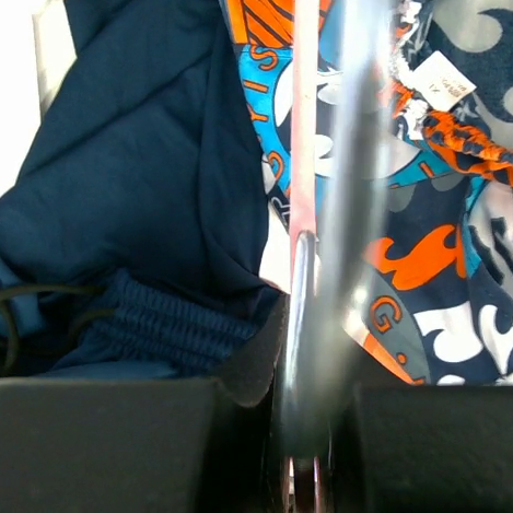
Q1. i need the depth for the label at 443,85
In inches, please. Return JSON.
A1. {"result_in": 7.2}

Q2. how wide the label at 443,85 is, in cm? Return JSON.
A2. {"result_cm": 2.3}

